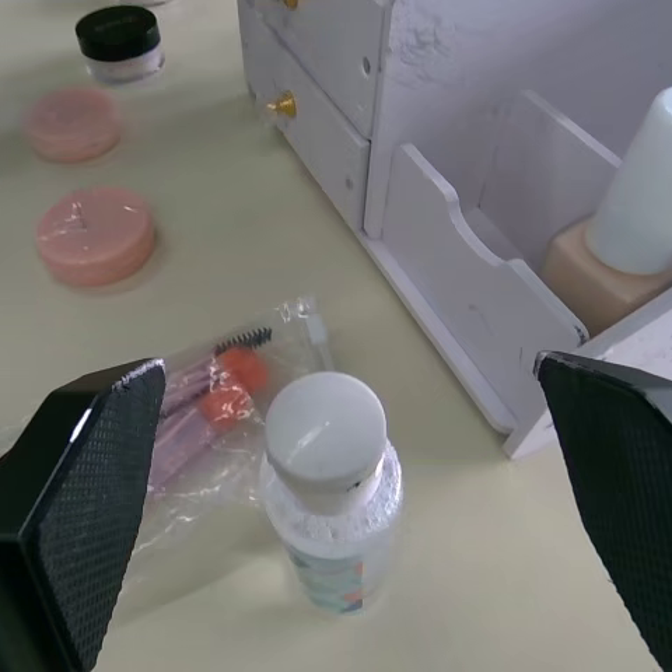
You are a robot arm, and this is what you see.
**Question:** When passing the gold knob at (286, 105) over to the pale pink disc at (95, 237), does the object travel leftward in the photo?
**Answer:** yes

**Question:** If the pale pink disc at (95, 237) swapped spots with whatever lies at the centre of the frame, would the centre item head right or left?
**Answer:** left

